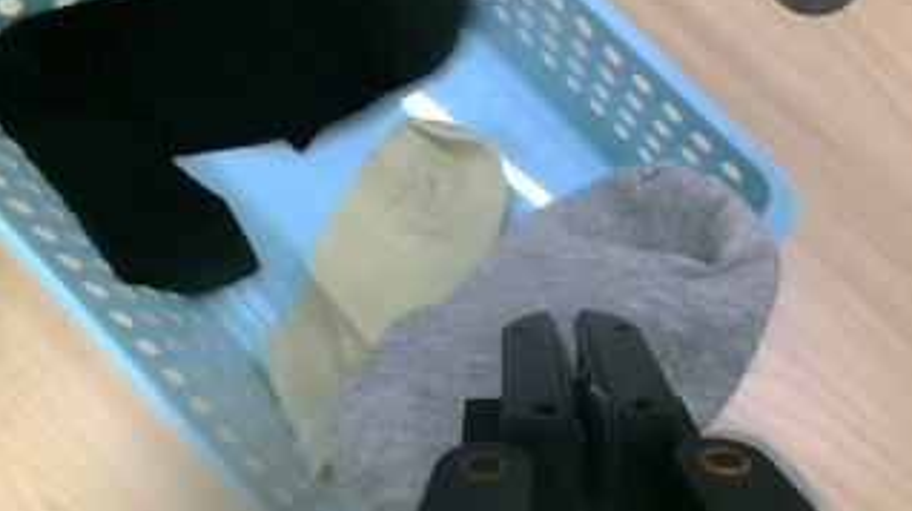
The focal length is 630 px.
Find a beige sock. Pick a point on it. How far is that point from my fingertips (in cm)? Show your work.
Where the fingertips would meet: pixel (558, 363), depth ≈ 11.2 cm
Beige sock: pixel (414, 219), depth ≈ 28.9 cm
Ahead = object depth - fingertip depth = 28.9 - 11.2 = 17.7 cm
Right of the fingertips ≈ -5.3 cm
Down from the fingertips ≈ -5.6 cm
Total distance = √(ahead² + right² + down²) = √(17.7² + (-5.3)² + (-5.6)²) = 19.3 cm
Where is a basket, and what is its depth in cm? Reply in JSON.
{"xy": [554, 78], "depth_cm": 28.2}
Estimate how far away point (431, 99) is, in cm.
29.6
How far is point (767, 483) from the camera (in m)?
0.066
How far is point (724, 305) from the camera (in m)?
0.112
